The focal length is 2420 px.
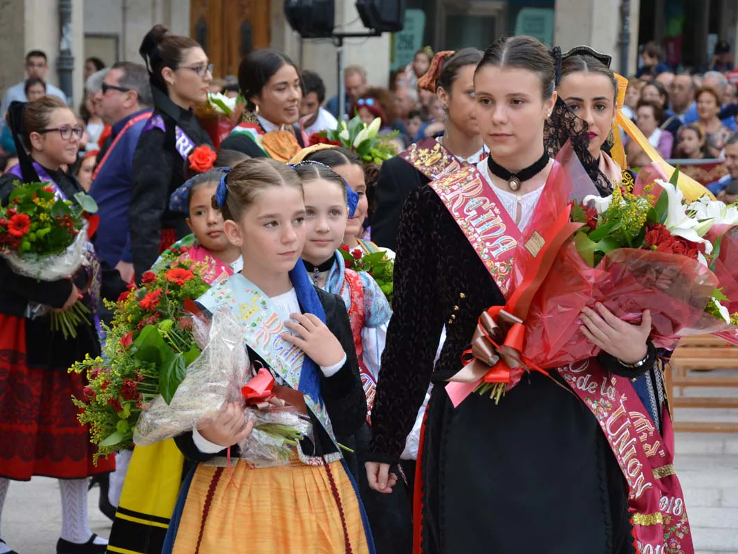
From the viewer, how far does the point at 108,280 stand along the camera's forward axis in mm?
12048

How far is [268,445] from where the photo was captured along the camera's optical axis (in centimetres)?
663

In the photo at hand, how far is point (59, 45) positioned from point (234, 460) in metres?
22.6

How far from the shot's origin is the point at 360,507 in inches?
274

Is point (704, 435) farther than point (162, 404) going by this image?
Yes

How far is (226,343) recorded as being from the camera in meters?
6.52

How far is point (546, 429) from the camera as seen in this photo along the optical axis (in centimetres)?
613

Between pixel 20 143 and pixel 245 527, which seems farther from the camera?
pixel 20 143

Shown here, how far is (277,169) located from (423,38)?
3981cm

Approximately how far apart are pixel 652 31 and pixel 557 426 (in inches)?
1766

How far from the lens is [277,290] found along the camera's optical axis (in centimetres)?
695

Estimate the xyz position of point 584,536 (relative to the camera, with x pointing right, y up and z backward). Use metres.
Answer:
(0.54, -0.65, -6.07)

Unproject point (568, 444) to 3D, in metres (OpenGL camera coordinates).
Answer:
(0.50, -0.42, -6.12)

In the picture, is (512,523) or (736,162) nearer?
(512,523)

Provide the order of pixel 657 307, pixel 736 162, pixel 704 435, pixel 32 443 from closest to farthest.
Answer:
pixel 657 307 → pixel 32 443 → pixel 704 435 → pixel 736 162

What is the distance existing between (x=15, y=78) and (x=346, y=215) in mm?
20516

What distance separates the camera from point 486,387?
6140 mm

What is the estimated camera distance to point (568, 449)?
20.1 ft

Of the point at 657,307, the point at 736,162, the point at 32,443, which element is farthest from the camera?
the point at 736,162

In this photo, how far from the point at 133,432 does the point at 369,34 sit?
15041 millimetres

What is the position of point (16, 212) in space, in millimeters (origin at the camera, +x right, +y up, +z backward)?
(-1531, 281, -10493)

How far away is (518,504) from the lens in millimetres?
6071

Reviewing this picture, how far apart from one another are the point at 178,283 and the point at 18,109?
4601mm
